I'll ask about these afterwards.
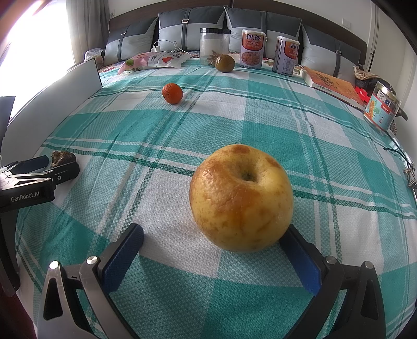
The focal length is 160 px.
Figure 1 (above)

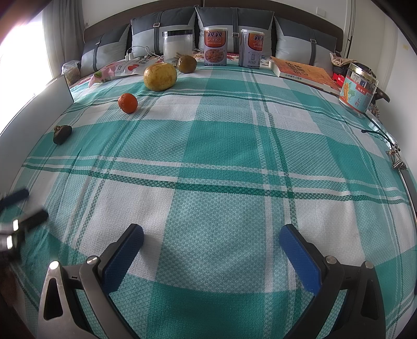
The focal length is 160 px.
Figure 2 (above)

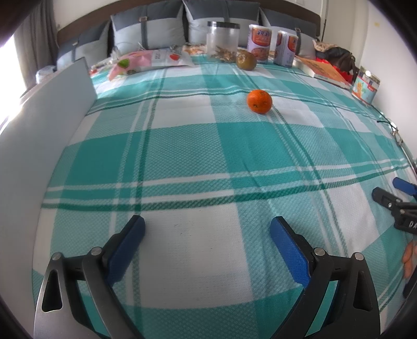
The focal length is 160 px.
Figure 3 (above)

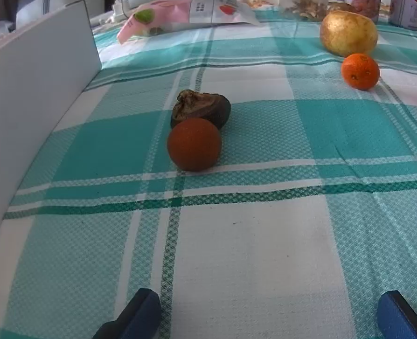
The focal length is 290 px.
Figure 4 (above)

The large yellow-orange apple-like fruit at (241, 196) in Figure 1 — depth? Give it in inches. Around 2.8 inches
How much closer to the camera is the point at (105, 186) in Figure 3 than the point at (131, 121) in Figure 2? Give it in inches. 2.5 inches
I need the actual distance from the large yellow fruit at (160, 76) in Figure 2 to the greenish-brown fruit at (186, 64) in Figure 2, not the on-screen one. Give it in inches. Around 4.6 inches
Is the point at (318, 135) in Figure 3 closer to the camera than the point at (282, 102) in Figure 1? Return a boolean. True
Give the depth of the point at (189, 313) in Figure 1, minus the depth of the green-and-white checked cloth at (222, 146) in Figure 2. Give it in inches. -3.5 inches
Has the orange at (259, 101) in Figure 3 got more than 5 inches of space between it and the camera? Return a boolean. True
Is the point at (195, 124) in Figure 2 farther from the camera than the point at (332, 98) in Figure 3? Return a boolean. False
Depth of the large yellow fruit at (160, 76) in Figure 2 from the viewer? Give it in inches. Around 8.8 inches
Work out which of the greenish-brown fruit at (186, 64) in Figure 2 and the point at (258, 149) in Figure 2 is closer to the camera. The point at (258, 149) in Figure 2
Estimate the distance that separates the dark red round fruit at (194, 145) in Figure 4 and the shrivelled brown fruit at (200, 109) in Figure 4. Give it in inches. Around 1.4 inches
